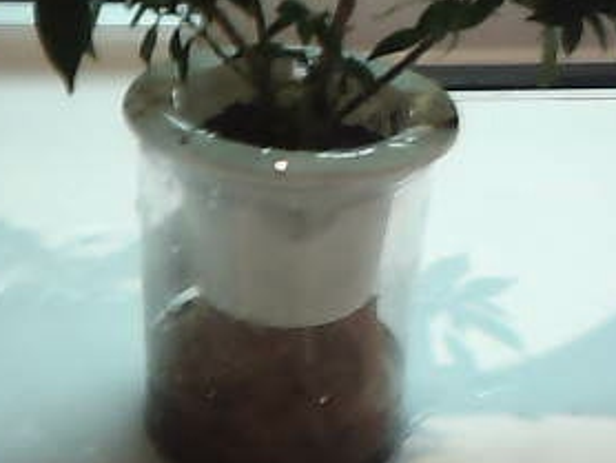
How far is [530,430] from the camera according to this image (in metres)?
0.405

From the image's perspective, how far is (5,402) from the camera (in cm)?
39.9

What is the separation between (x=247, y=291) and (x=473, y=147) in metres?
0.336

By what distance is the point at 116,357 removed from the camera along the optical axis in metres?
0.428

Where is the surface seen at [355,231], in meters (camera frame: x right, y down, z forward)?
(0.015, 0.000, 0.323)

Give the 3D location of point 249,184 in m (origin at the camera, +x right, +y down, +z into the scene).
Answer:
(-0.017, -0.014, 0.295)

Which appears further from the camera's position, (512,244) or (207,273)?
(512,244)

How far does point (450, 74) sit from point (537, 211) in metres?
0.208

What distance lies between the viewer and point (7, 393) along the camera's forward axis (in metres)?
0.403

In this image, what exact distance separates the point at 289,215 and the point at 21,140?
0.342m

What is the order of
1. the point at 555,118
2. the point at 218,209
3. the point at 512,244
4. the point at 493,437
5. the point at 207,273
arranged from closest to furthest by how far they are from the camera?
the point at 218,209, the point at 207,273, the point at 493,437, the point at 512,244, the point at 555,118

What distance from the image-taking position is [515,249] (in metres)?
0.530

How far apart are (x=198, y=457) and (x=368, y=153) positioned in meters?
0.134

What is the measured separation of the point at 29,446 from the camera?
0.379 meters

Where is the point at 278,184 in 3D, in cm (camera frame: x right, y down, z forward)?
(-0.9, -1.4, 29.4)

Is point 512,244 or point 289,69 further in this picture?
point 512,244

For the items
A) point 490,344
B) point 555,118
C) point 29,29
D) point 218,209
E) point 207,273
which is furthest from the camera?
point 29,29

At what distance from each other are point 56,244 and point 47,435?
143 mm

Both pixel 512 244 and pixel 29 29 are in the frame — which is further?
pixel 29 29

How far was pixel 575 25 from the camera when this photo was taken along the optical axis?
312 millimetres

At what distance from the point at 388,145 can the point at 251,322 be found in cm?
7.8

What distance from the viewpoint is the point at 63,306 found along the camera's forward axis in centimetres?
45.9

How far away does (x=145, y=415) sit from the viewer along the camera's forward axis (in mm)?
390
